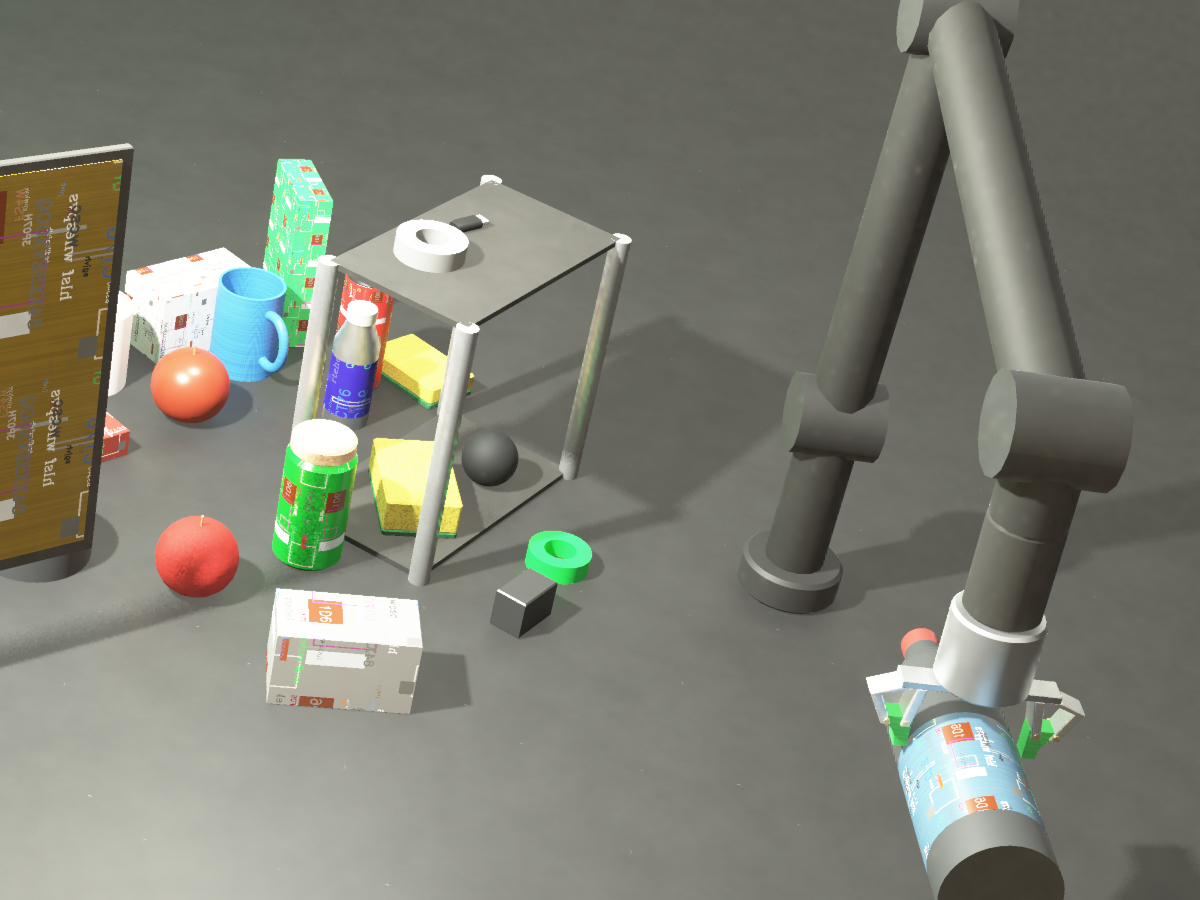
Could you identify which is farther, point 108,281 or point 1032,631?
point 108,281

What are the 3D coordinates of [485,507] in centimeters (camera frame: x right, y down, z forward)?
(-11.3, 5.7, 233.1)

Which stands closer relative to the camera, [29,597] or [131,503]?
[29,597]

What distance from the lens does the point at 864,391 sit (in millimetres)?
2184

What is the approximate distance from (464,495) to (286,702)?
38.9 centimetres

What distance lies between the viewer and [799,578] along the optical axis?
2282 millimetres

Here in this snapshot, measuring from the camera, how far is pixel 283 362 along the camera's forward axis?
2.418 meters

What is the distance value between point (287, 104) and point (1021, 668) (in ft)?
5.419

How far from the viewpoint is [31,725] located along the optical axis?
1.934 m

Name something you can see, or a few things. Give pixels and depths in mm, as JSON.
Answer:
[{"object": "block", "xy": [523, 602], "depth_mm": 2150}, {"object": "sponge", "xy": [406, 487], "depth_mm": 2261}]

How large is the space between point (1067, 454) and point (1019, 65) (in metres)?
2.232

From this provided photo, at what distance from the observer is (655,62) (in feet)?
11.217

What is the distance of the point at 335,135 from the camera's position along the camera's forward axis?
299.8 cm

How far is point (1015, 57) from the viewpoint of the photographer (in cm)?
373.6

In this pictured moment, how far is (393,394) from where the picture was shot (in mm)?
2490

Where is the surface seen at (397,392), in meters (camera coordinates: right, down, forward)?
(-0.213, -0.061, 2.495)

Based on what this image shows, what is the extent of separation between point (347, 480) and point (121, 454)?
27.3 cm

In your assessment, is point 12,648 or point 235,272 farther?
point 235,272
